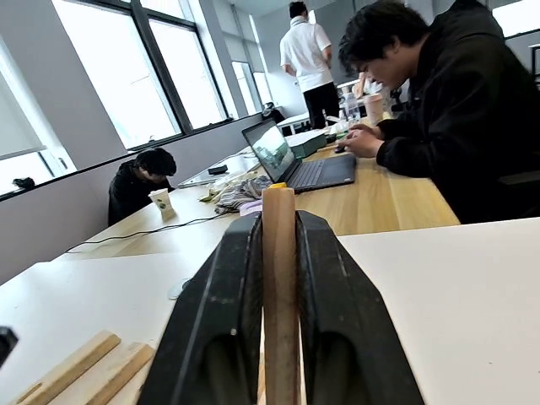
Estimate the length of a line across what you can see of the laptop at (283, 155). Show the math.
True size ~ 35.4 cm
Endpoints: (247, 140), (347, 183)
Apparent size = sqrt((347 - 247)**2 + (183 - 140)**2) = 109 px
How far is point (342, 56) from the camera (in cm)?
81.5
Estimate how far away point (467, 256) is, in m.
0.354
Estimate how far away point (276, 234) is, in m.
0.087
